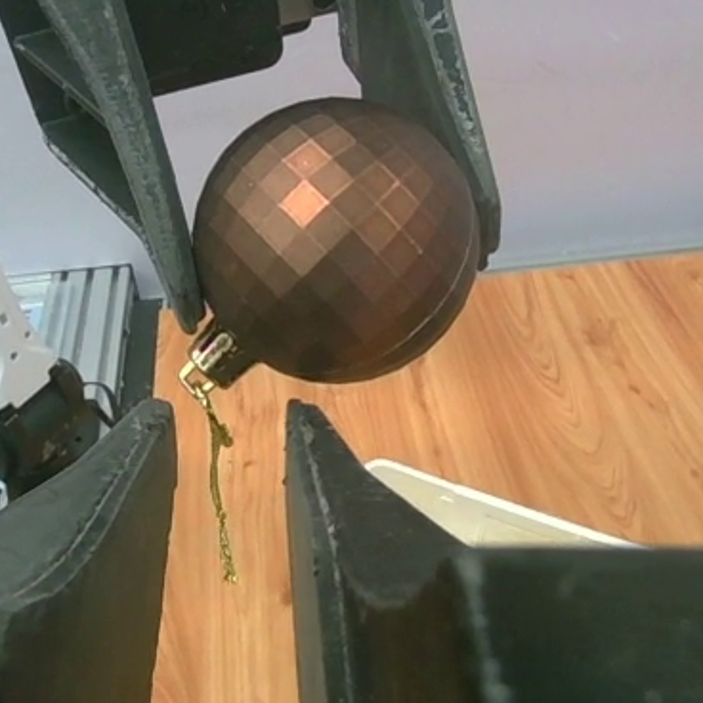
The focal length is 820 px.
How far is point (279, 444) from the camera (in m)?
0.727
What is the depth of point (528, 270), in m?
0.867
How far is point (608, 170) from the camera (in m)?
0.878
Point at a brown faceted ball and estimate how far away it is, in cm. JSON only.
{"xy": [337, 239], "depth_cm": 11.8}
